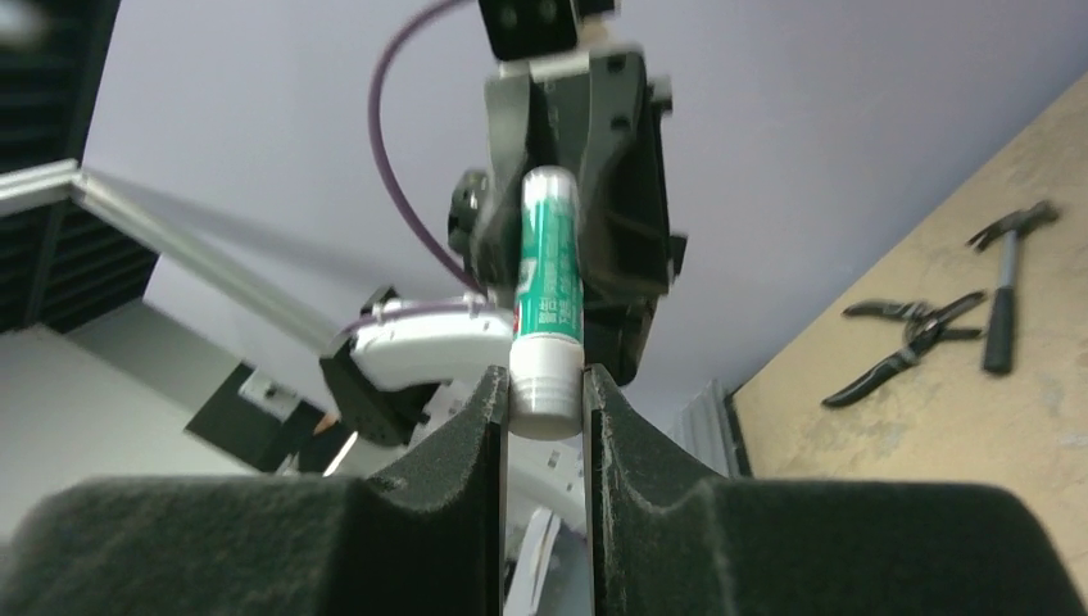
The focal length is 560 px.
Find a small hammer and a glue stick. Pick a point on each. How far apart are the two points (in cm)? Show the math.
Small hammer: pixel (1007, 276), depth ~ 46.3 cm
Glue stick: pixel (549, 282), depth ~ 15.1 cm
Offset across the image ~ 38.4 cm
Depth offset = 46.3 - 15.1 = 31.2 cm
Total distance = sqrt(offset across the image**2 + depth offset**2) = sqrt(38.4**2 + 31.2**2) = 49.5 cm
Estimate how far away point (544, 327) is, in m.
0.144
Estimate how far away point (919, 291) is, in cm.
55.6
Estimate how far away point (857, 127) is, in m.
0.623
